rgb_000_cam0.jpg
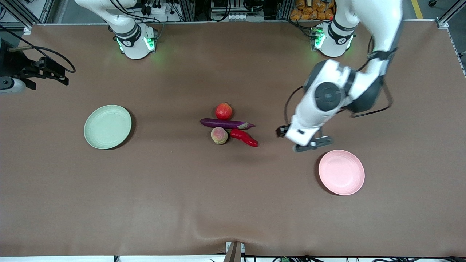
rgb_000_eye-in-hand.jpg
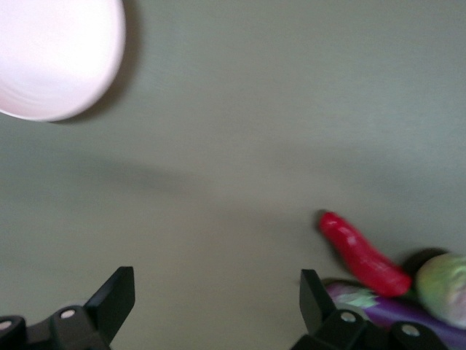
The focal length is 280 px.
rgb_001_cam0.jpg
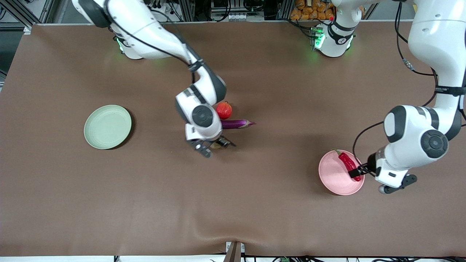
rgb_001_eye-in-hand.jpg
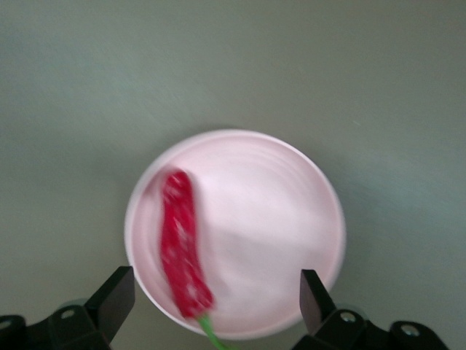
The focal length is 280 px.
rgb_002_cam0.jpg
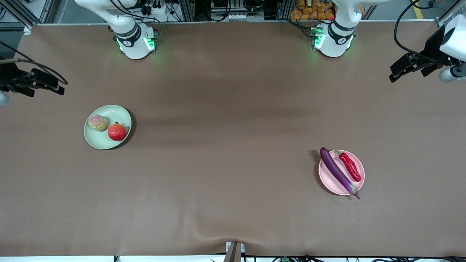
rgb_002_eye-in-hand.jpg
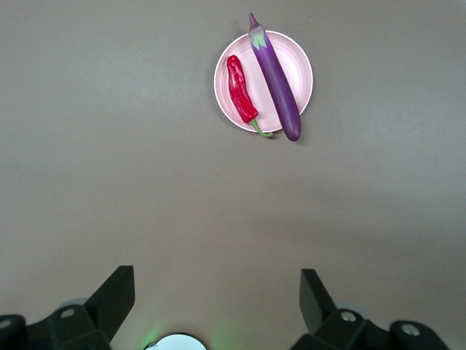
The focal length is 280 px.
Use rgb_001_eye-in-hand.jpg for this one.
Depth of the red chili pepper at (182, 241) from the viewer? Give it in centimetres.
25.5 cm.
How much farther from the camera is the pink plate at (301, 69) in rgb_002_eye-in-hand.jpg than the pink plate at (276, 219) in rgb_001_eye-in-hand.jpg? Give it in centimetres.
29.2 cm.
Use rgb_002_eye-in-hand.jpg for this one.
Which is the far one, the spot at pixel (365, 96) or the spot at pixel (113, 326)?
The spot at pixel (365, 96).
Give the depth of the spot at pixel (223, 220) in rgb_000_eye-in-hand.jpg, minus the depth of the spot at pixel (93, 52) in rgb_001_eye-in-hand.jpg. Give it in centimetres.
8.7 cm.
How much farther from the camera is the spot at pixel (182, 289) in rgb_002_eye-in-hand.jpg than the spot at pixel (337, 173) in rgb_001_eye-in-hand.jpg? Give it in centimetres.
38.9 cm.
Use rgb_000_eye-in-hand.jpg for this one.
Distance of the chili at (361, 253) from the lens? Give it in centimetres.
32.5 cm.
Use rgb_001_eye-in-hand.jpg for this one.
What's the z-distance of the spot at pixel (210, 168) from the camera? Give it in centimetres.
27.0 cm.
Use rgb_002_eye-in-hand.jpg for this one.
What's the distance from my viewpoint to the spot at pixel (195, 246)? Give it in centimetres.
65.3 cm.
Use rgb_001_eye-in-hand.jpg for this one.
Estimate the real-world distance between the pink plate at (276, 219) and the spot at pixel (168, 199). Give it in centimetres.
10.6 cm.
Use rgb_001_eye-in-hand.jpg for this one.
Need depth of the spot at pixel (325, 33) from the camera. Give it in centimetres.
26.2 cm.
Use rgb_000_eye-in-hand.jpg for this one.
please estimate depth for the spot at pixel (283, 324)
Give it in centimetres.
37.7 cm.
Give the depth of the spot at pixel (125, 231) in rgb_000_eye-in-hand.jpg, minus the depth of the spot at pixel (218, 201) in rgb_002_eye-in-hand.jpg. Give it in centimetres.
-28.2 cm.
